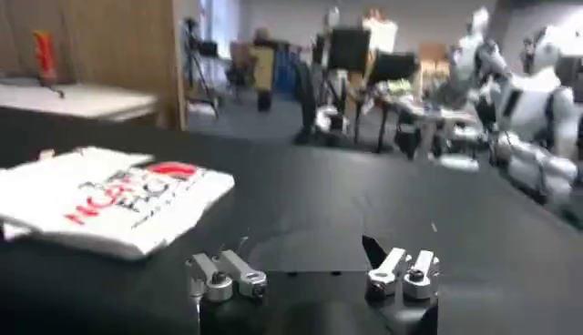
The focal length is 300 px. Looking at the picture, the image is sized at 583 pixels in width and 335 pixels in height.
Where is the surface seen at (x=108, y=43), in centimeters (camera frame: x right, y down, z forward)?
(-96.8, -67.0, 153.4)

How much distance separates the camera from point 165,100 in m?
1.568

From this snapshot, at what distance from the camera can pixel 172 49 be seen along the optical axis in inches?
59.26

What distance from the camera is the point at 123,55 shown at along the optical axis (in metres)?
1.542

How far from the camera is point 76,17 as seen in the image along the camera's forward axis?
59.43 inches

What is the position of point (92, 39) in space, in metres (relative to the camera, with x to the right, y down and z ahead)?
(-1.056, -0.690, 1.536)

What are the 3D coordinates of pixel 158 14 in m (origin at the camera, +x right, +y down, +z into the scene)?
(-0.674, -0.784, 1.466)

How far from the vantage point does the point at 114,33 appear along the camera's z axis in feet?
4.973

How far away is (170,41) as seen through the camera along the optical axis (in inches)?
58.91

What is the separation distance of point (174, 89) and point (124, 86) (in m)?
0.294

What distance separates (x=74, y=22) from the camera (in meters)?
1.517

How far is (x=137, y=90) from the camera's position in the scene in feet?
5.174

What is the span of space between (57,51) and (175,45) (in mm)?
663

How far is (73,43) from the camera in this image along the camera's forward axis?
5.092 feet
